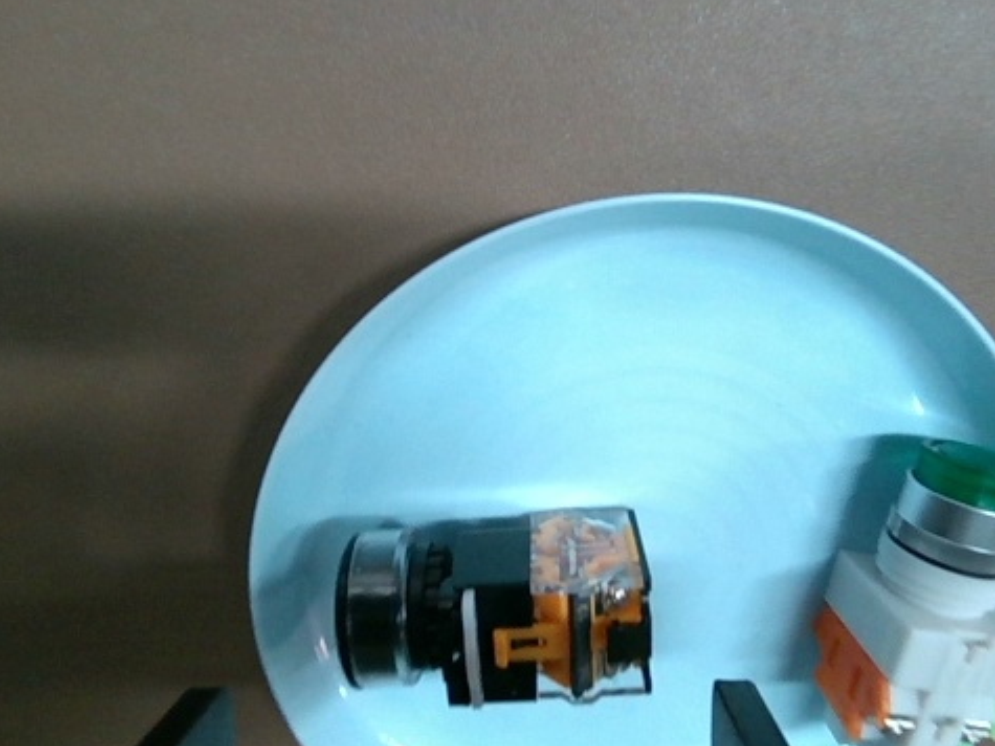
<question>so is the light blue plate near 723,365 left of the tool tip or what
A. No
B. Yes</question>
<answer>A.</answer>
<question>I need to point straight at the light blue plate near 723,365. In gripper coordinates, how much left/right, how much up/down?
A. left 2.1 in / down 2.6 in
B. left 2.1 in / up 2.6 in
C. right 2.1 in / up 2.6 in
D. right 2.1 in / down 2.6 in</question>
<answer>C.</answer>
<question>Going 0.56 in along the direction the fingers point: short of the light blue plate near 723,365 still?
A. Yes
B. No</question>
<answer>A.</answer>
